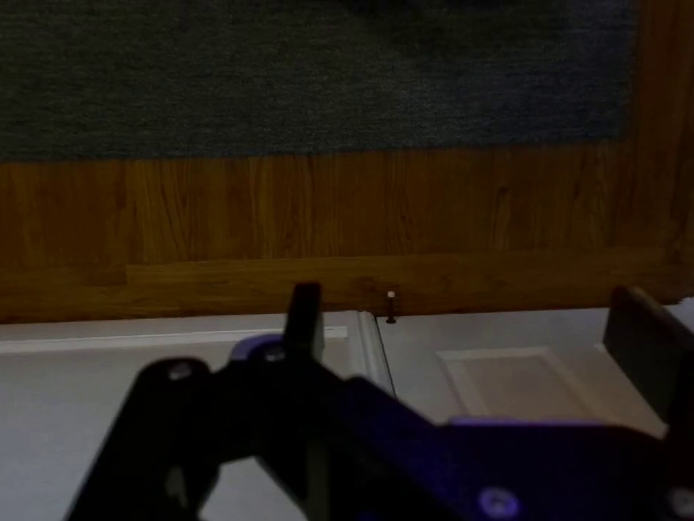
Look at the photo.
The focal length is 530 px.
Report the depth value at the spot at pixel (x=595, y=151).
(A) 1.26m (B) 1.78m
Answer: (A)
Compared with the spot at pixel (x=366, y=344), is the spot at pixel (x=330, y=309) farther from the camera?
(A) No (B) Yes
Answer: (B)
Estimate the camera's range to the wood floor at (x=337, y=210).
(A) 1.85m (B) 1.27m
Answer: (B)
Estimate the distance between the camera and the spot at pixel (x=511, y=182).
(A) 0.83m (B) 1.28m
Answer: (B)
